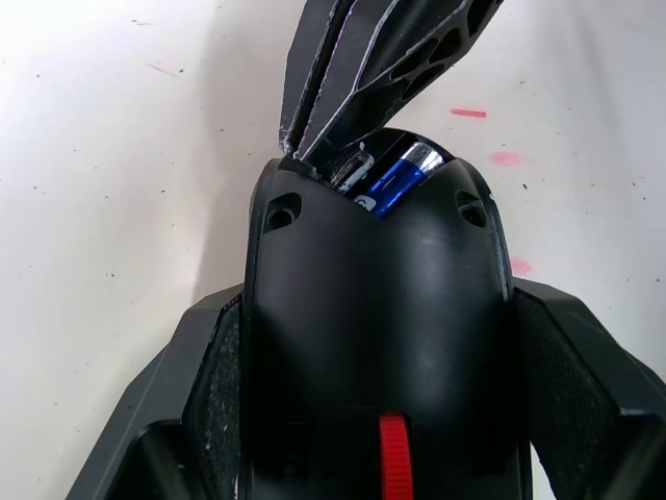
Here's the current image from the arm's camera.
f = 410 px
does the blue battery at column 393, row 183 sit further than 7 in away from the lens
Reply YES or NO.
NO.

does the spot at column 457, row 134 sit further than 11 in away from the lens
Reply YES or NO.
NO.

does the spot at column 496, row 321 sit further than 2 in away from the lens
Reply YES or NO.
YES.

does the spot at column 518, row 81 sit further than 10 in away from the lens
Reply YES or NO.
NO.

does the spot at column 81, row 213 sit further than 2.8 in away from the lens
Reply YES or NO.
YES.

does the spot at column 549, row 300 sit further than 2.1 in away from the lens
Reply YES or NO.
YES.

